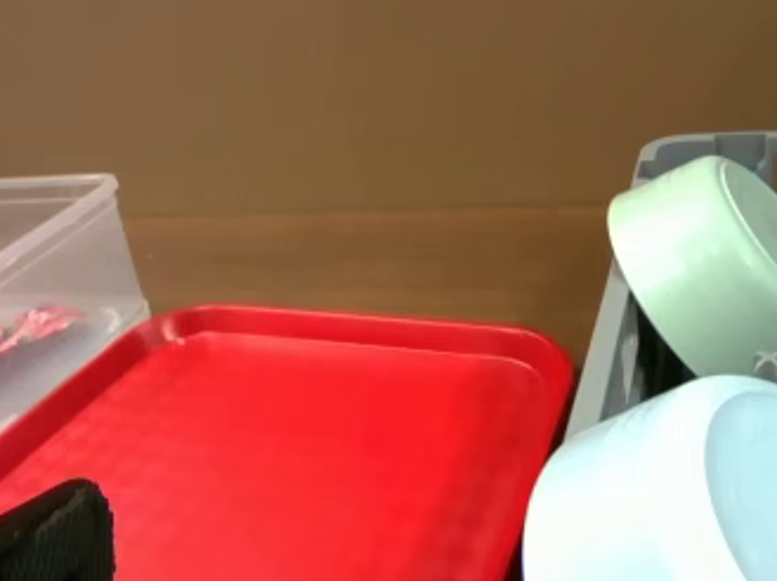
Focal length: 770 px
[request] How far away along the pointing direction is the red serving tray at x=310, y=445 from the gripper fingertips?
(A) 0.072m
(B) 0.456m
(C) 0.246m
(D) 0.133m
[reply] C
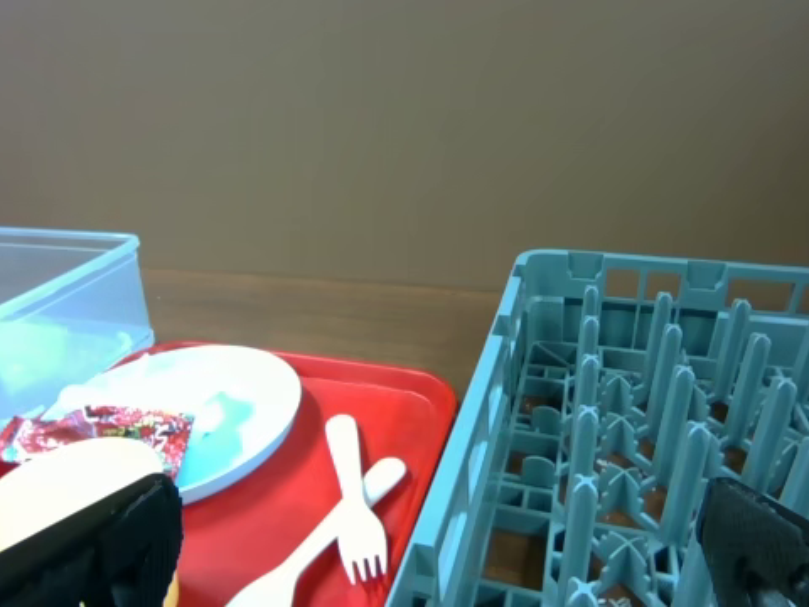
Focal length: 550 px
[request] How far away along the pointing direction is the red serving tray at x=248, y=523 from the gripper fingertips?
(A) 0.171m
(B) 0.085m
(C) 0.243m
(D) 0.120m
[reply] A
